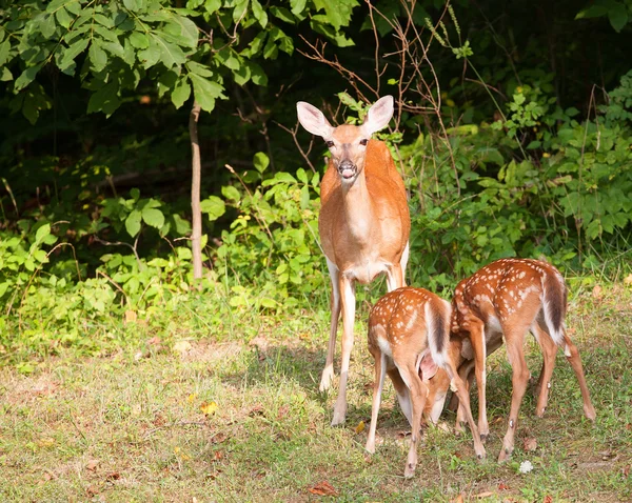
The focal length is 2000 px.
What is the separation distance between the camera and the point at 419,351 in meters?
10.4

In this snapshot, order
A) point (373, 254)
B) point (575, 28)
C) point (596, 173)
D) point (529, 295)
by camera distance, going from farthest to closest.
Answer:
point (575, 28) → point (596, 173) → point (373, 254) → point (529, 295)

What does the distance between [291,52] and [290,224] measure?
2054 mm

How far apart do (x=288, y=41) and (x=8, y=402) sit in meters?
4.00

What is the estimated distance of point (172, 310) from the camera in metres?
15.9

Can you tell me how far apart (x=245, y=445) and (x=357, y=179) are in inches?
74.6

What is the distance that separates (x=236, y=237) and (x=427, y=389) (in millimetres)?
8328

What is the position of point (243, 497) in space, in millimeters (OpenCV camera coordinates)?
(-355, 1210, 9852)

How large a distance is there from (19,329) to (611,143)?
16.3 feet

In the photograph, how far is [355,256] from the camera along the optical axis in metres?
12.4

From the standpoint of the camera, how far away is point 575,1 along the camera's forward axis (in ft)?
63.8

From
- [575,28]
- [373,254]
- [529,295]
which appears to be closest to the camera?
[529,295]

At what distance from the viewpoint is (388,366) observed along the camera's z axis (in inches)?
425

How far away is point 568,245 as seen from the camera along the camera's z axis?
1639cm

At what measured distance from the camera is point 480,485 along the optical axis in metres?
9.50

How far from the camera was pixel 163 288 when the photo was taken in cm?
1684

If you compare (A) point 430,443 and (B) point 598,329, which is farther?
(B) point 598,329

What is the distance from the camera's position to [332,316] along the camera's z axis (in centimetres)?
1350

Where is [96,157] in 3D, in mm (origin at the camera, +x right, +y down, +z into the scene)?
(-2348, -1008, 21406)

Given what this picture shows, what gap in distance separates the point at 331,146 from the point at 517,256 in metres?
5.16

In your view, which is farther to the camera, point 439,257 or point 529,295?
point 439,257

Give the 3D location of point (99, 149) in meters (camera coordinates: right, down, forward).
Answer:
(-2.32, -1.09, 21.47)

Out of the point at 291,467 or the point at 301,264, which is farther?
the point at 301,264
